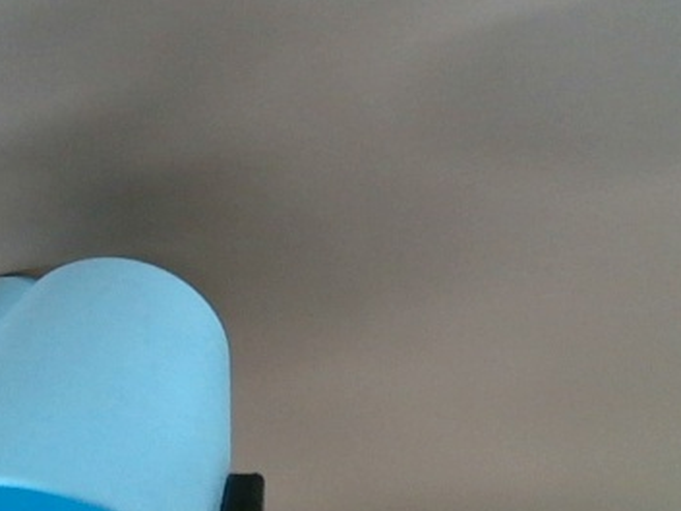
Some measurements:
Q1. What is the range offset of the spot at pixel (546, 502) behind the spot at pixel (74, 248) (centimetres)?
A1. 8.9

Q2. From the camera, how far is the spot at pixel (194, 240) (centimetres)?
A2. 38.9

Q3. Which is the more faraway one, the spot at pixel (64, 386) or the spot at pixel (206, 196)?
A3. spot at pixel (206, 196)

